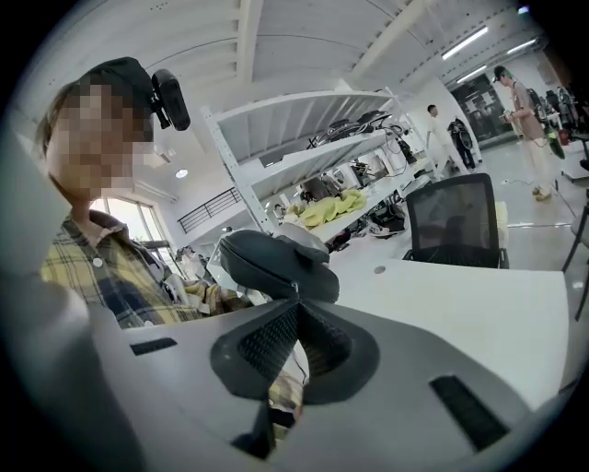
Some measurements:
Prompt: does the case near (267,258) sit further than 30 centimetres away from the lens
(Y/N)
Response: N

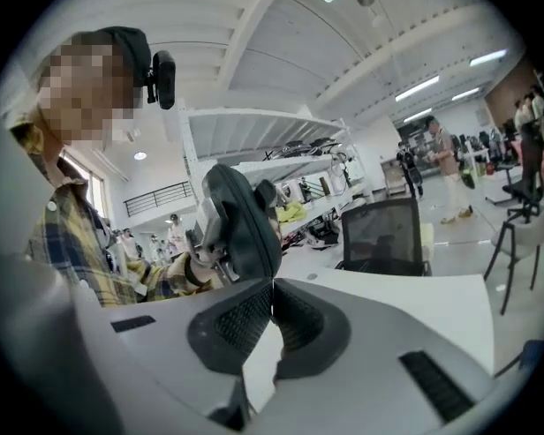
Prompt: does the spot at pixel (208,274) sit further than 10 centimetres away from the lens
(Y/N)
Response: Y

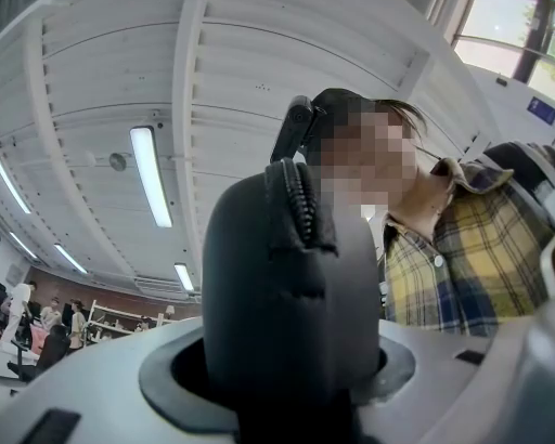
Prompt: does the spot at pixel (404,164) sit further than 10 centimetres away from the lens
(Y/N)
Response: Y

